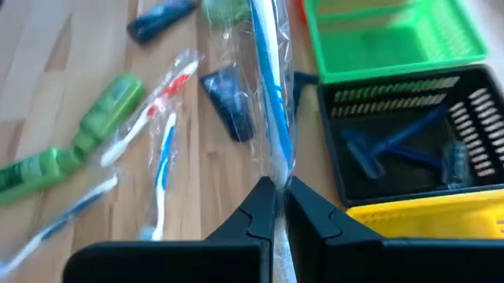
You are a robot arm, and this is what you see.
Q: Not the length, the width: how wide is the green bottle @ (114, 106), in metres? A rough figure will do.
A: 0.03 metres
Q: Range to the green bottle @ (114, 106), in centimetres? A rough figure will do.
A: 28 centimetres
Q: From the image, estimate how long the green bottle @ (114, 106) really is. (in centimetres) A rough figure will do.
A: 10 centimetres
